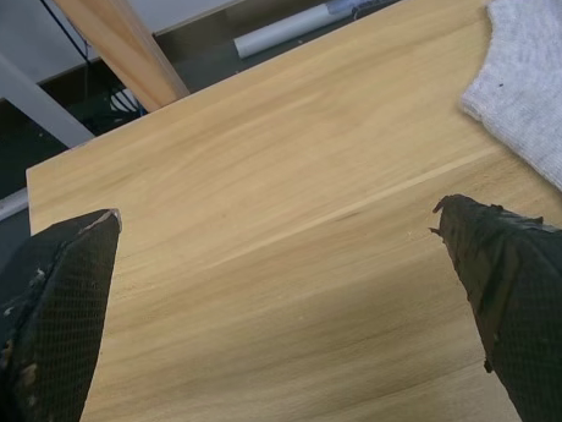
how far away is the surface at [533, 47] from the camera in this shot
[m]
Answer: 0.223 meters.
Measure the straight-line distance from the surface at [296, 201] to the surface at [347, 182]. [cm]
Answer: 2.5 centimeters.
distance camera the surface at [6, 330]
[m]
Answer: 0.059 meters.
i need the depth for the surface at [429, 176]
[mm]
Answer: 213 millimeters.
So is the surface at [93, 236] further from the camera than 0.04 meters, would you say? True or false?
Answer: True.
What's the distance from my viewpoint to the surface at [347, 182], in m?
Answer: 0.222 meters.
